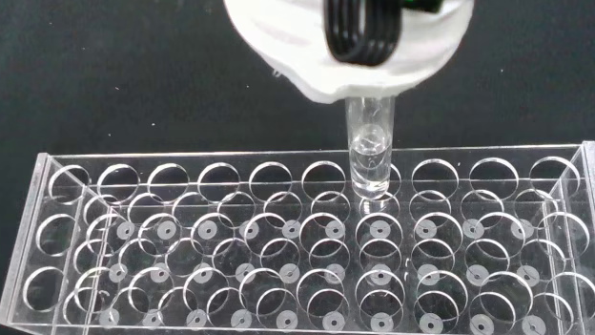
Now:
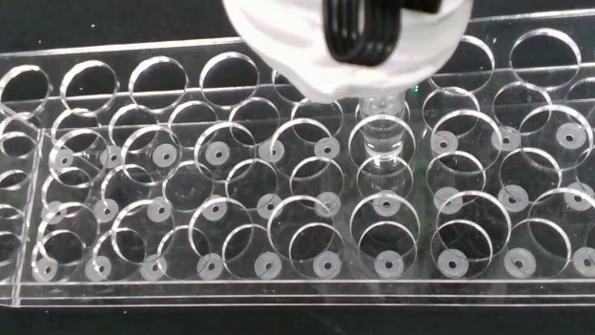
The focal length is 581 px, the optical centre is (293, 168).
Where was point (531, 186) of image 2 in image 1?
[490, 267]
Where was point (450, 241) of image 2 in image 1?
[429, 306]
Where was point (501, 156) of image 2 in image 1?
[465, 244]
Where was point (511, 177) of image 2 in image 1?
[475, 260]
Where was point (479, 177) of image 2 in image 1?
[449, 260]
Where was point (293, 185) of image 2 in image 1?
[308, 258]
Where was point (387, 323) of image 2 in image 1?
out of view
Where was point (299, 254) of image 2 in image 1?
[312, 313]
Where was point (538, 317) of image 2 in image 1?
out of view
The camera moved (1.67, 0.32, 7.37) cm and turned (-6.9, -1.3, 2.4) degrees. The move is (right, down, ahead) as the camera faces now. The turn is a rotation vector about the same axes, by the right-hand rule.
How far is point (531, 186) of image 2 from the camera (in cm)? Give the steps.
Match in image 1: (490, 267)
Lens distortion: small
Without the rotation = (490, 267) rotated by (6.9, 1.3, -2.4) degrees = (505, 188)
Parallax in x = 505 - 531 = -26 px
Pixels from centre = 505 - 293 = 212 px
Depth = (focal length * move right - pixels from centre * move ahead) / parallax = (581 * 1.67 - 212 * 7.37) / (-26) = (970.27 - 1562.44) / (-26) = -592.17 / (-26) = 22.8 cm
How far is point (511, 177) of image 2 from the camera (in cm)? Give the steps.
Match in image 1: (475, 260)
Lens distortion: small
Without the rotation = (475, 260) rotated by (6.9, 1.3, -2.4) degrees = (490, 182)
Parallax in x = 490 - 511 = -21 px
Pixels from centre = 490 - 293 = 197 px
Depth = (focal length * move right - pixels from centre * move ahead) / parallax = (581 * 1.67 - 197 * 7.37) / (-21) = (970.27 - 1451.89) / (-21) = -481.62 / (-21) = 22.9 cm
